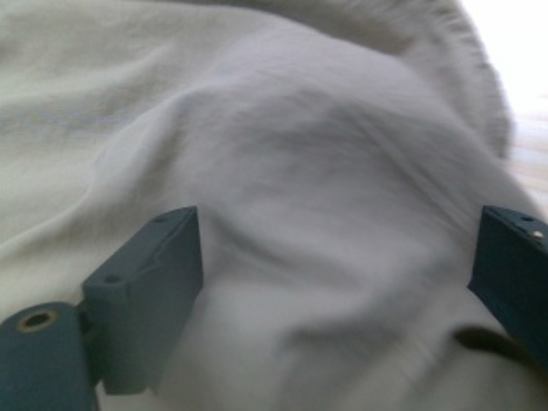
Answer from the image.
How far away from the viewer does pixel (506, 35) sit? A rough figure will do.
15 cm
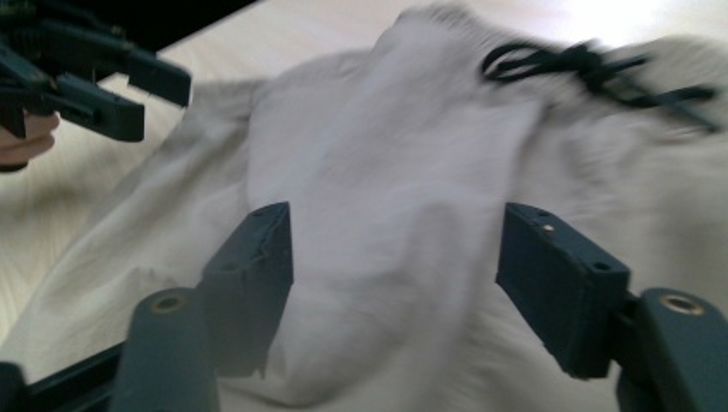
How far away from the viewer does pixel (21, 311) sit? A rough figure will do.
21 cm
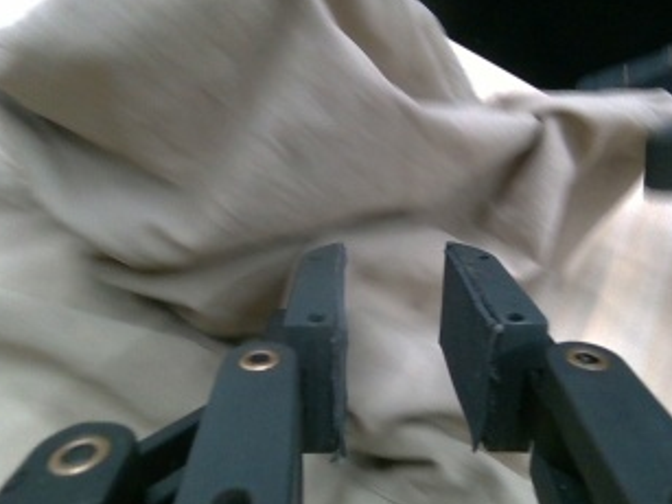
How far away from the viewer does pixel (184, 29) sit? A rough figure will do.
10 cm
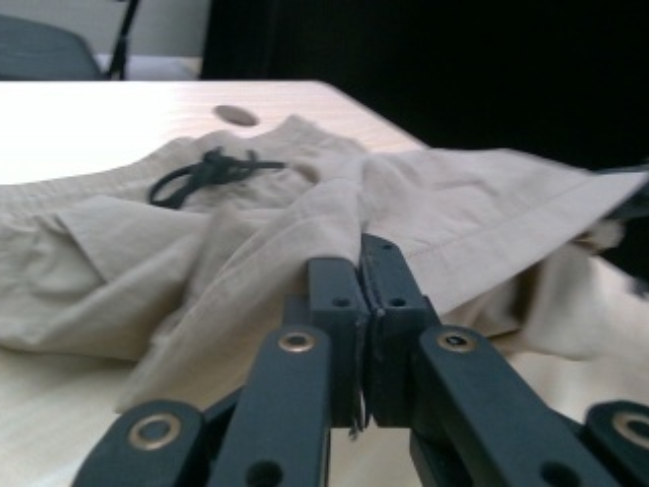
How far away from the viewer does pixel (351, 445) sit? A rough figure will do.
22 cm
